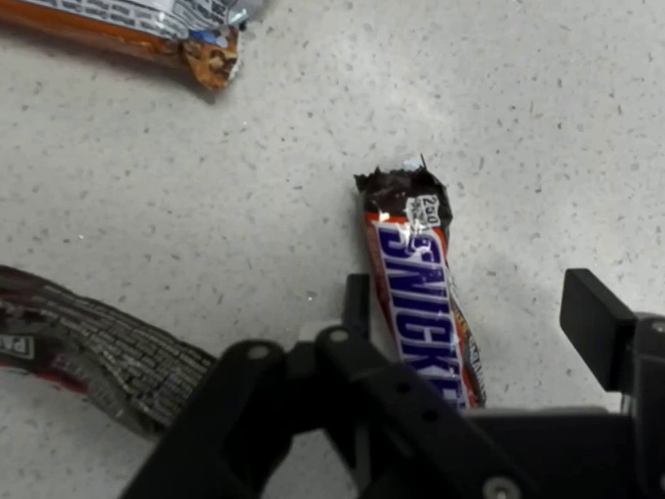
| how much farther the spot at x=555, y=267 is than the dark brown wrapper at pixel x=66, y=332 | 29 mm. |
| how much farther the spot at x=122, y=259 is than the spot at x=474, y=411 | 82 mm. |
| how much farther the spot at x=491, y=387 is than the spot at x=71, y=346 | 29 mm. |
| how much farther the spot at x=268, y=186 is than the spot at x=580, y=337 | 40 mm. |
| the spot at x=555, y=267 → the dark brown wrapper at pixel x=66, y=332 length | 161 mm. |
